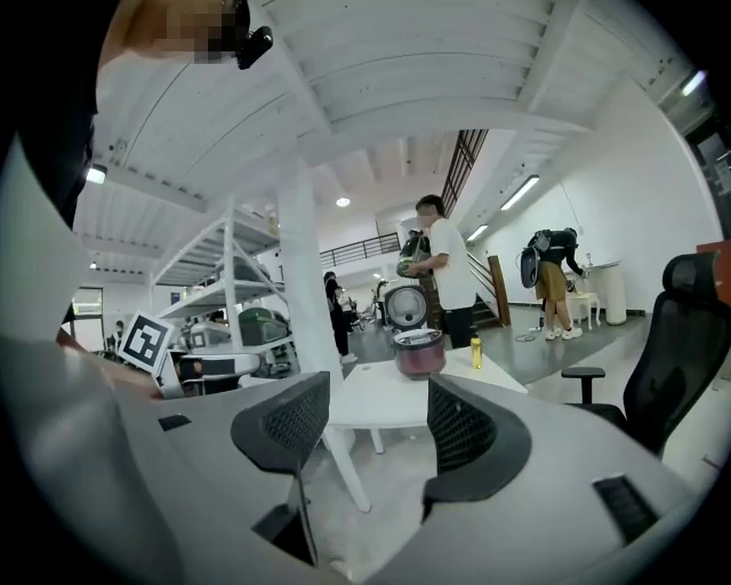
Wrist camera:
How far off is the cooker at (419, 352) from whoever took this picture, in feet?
2.3 feet
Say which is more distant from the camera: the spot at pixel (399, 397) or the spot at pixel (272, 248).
the spot at pixel (272, 248)
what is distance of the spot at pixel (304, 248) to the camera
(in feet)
4.0 feet
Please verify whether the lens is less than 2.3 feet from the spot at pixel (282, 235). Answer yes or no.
no
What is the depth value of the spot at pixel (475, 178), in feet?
7.9 feet
